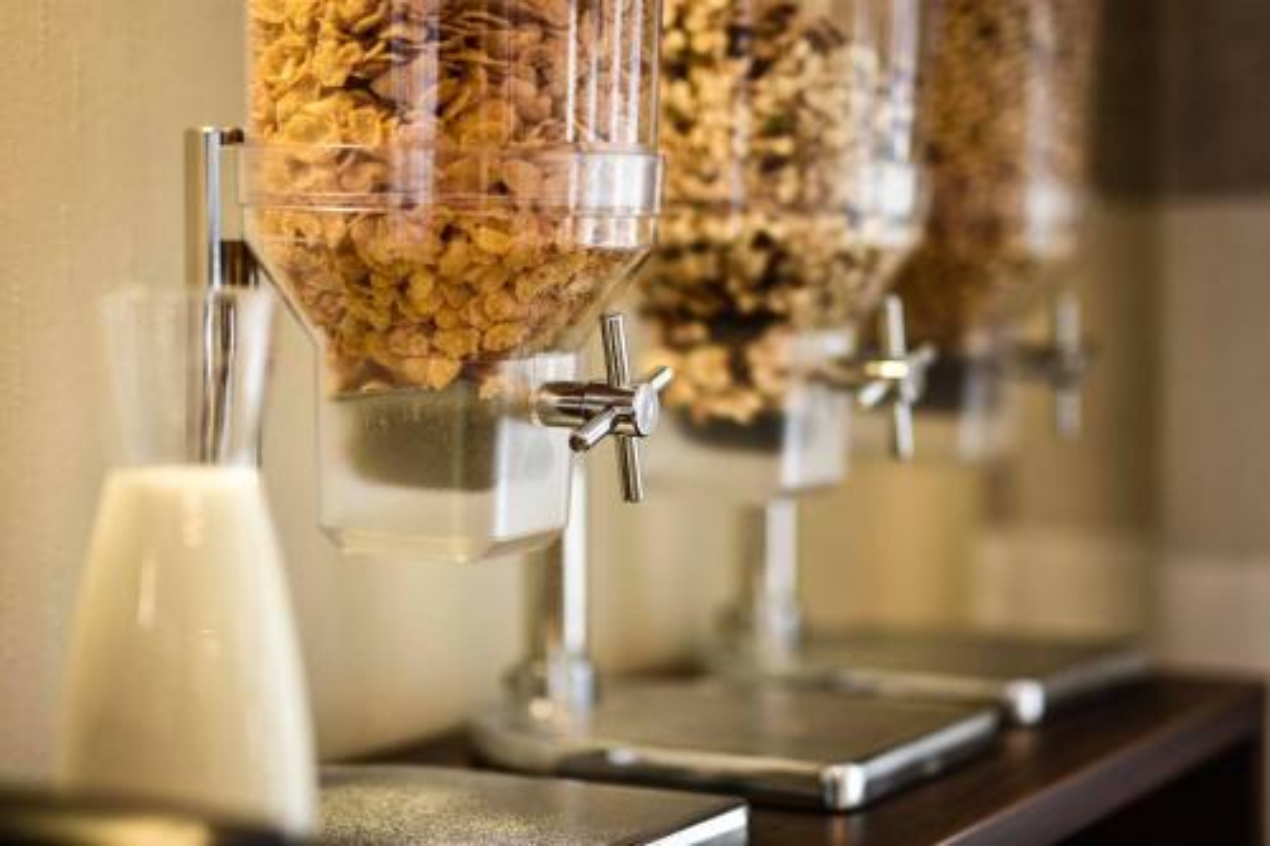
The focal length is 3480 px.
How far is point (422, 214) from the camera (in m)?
1.586
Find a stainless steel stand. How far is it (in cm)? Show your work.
Location: (712, 717)
Edge pixels: (514, 682), (981, 748)
Size in pixels = √((981 - 514)² + (748 - 682)²) = 472 px
Real size ≈ 26.3 cm
Depth = focal length × real size / size in pixels = 3480 × 26.3 / 472 = 193.9 cm
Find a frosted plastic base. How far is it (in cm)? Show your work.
Location: (445, 468)
Edge pixels: (323, 486), (570, 453)
Size in pixels = √((570 - 323)² + (486 - 453)²) = 249 px
Real size ≈ 11.8 cm
Depth = focal length × real size / size in pixels = 3480 × 11.8 / 249 = 164.9 cm
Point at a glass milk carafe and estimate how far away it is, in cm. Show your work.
Location: (186, 580)
Edge pixels: (181, 295), (196, 804)
Size in pixels = √((196 - 181)² + (804 - 295)²) = 509 px
Real size ≈ 20.3 cm
Depth = focal length × real size / size in pixels = 3480 × 20.3 / 509 = 138.8 cm
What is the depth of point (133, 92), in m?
1.787
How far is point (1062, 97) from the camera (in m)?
2.234
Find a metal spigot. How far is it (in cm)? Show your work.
Location: (608, 407)
Edge pixels: (600, 318), (628, 501)
Size in pixels = √((628 - 600)² + (501 - 318)²) = 185 px
Real size ≈ 8.8 cm
Depth = focal length × real size / size in pixels = 3480 × 8.8 / 185 = 165.5 cm
